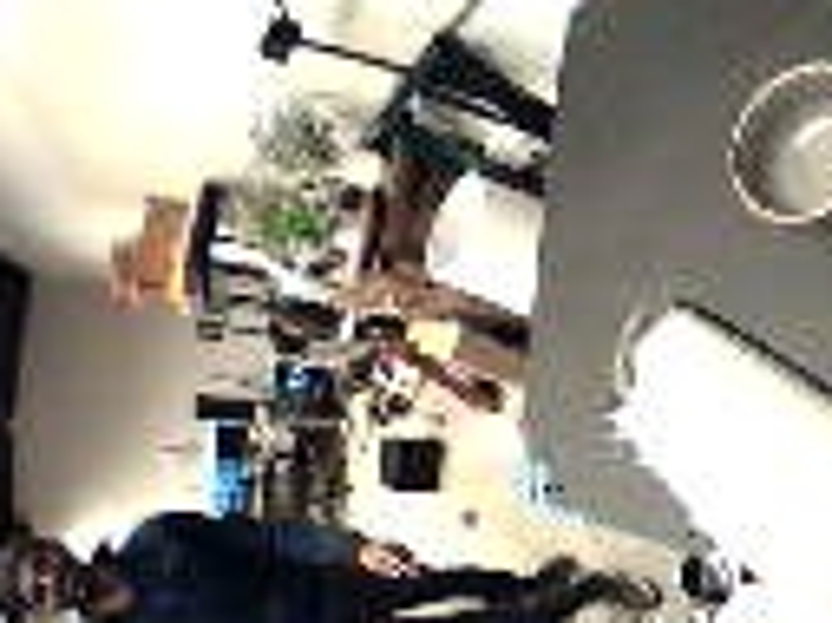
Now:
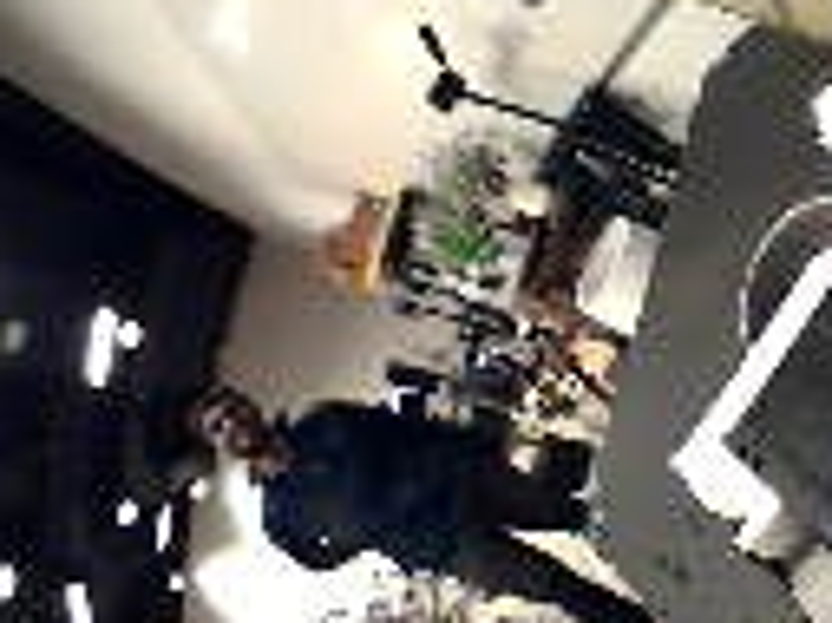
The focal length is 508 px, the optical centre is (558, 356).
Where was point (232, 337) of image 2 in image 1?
[20, 401]
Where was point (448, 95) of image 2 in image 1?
[282, 44]
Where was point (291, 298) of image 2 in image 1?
[80, 340]
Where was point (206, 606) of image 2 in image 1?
out of view
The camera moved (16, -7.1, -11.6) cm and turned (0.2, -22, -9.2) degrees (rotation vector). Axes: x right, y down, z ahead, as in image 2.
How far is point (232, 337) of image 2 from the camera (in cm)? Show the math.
Match in image 1: (20, 401)
Lens distortion: too large to triangulate
Estimated depth ≈ 530.9 cm
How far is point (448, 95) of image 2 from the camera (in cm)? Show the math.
Match in image 1: (282, 44)
Lens distortion: too large to triangulate
Estimated depth ≈ 110.7 cm
